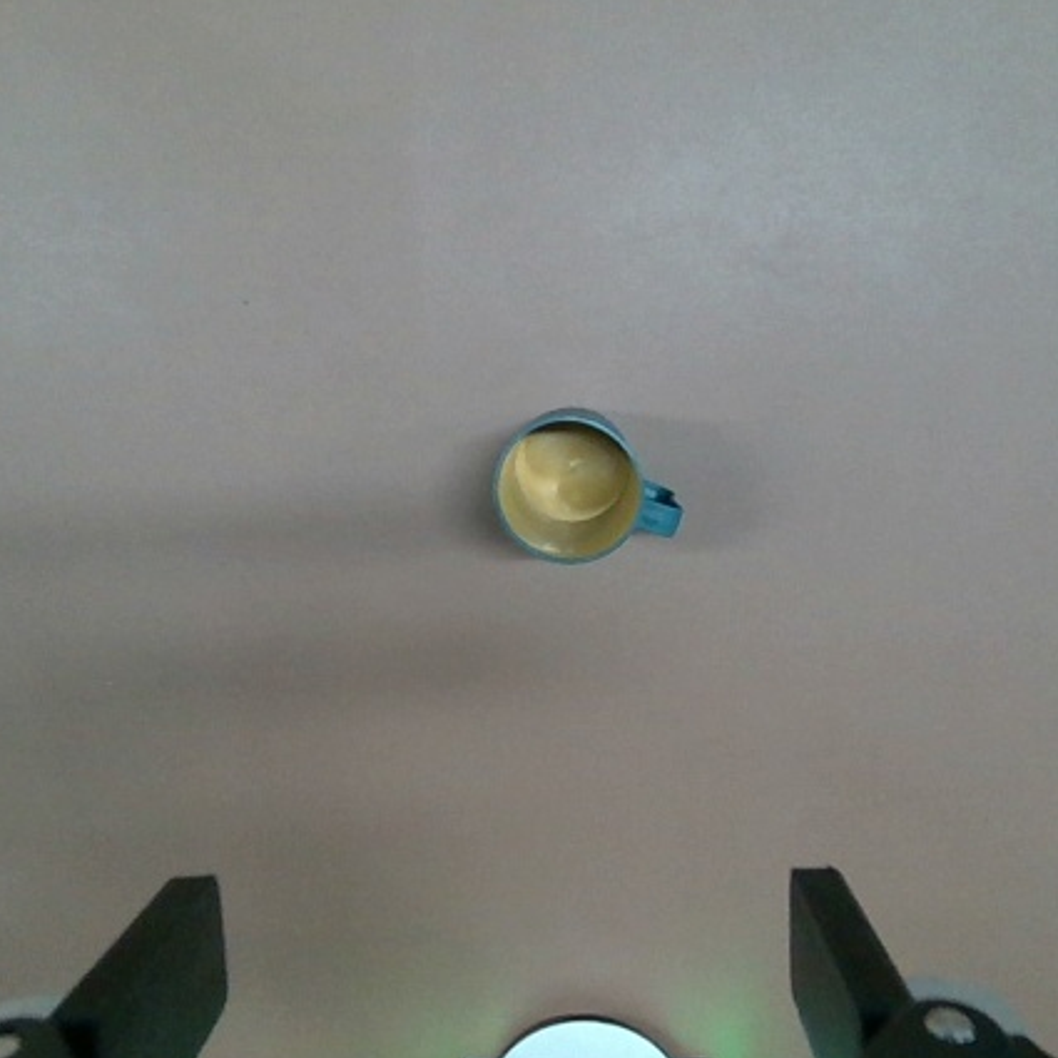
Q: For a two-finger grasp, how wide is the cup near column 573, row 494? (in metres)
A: approximately 0.088 m
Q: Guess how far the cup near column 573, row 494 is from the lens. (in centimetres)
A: approximately 61.8 cm
